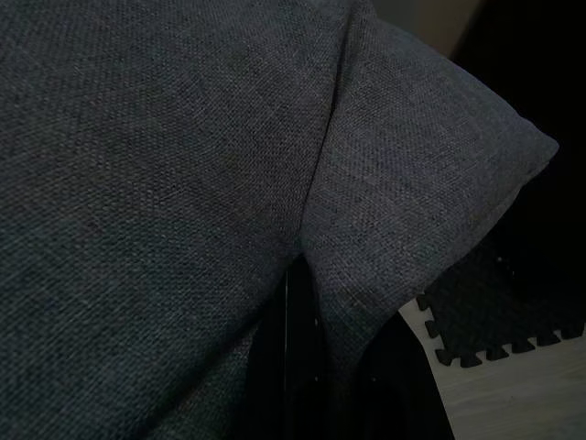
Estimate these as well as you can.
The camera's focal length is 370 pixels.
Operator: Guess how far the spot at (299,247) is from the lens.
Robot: 9.2 cm
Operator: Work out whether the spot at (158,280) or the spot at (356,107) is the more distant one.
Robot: The spot at (356,107)
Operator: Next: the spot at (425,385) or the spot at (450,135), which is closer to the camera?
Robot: The spot at (425,385)
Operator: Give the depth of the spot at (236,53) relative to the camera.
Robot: 9.3 cm
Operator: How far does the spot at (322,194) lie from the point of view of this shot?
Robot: 8.9 cm
